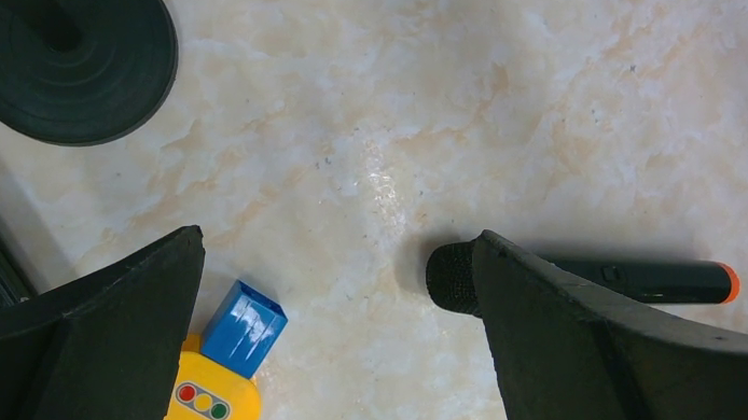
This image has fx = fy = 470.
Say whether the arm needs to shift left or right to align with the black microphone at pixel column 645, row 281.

Right, no doubt.

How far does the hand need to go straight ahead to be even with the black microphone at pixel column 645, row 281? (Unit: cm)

7.0 cm more.

